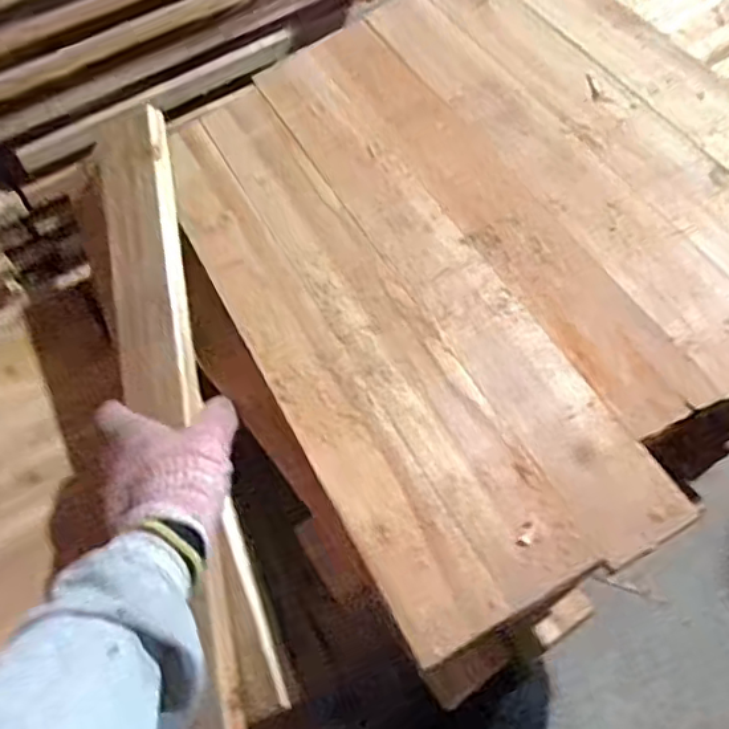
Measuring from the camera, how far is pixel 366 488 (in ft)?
1.58

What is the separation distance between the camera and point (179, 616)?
41.5 cm

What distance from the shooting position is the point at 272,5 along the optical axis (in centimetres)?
74.3

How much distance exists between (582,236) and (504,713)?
0.36 meters

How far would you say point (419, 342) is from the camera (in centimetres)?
52.3

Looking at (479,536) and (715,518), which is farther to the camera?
(715,518)

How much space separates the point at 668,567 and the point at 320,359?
914 millimetres

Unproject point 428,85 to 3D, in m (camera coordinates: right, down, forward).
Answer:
(0.056, -0.241, 0.648)

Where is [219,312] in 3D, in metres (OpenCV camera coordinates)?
(-0.111, -0.040, 0.573)

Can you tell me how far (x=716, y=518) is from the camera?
4.078 ft

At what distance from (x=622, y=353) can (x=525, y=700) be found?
0.29 meters

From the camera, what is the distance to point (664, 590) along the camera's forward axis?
1192 millimetres

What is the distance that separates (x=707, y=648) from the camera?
1.16 metres

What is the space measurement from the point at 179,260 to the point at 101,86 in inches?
8.32

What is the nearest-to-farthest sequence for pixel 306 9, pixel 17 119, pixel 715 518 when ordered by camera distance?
1. pixel 17 119
2. pixel 306 9
3. pixel 715 518

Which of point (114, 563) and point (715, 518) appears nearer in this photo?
point (114, 563)

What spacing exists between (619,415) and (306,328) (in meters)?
0.23

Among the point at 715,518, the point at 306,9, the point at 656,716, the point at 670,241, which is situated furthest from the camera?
the point at 715,518

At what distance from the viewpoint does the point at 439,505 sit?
0.47 metres

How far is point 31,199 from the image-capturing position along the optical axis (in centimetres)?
68.6

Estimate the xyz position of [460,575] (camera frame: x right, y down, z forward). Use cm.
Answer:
(5.7, 12.5, 44.4)

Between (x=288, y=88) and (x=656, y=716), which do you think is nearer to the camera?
(x=288, y=88)

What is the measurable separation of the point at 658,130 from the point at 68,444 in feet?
1.82
